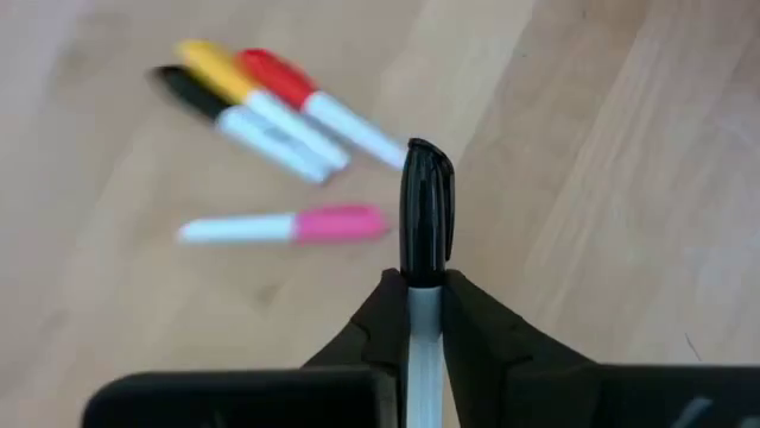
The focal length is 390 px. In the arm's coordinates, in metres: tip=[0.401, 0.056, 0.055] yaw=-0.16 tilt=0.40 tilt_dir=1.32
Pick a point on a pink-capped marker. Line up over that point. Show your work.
Pink-capped marker: pixel (291, 224)
Where the gripper would land: (402, 269)
Offset right in the picture ≈ -0.047 m
Offset up in the picture ≈ 0.020 m
Picture right, in the arm's axes = (cos(yaw), sin(yaw)) = (cos(-0.16), sin(-0.16)) = (0.987, -0.159)
Picture up, in the arm's axes = (-sin(yaw), cos(yaw)) = (0.159, 0.987)
Move = offset right × picture right + offset up × picture up = -0.047 × (0.987, -0.159) + 0.020 × (0.159, 0.987) = (-0.043, 0.027) m
Target = tip + move = (0.401, 0.056) + (-0.043, 0.027) = (0.358, 0.083) m
Length of the move = √((-0.043)² + 0.027²) = 0.051 m
Lined up already (within 0.02 m)? 0.051 ≥ 0.02, so no
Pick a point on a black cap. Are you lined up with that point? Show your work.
Black cap: pixel (424, 195)
Where the gripper would land: (402, 269)
Offset right in the picture ≈ 0.000 m
Offset up in the picture ≈ 0.024 m
Picture right, in the arm's axes = (cos(yaw), sin(yaw)) = (cos(-0.16), sin(-0.16)) = (0.987, -0.159)
Picture up, in the arm's axes = (-sin(yaw), cos(yaw)) = (0.159, 0.987)
Move = offset right × picture right + offset up × picture up = 0.000 × (0.987, -0.159) + 0.024 × (0.159, 0.987) = (0.004, 0.024) m
Target = tip + move = (0.401, 0.056) + (0.004, 0.024) = (0.405, 0.080) m
Length of the move = √(0.004² + 0.024²) = 0.024 m
Lined up (within 0.02 m)? 0.024 ≥ 0.02, so no
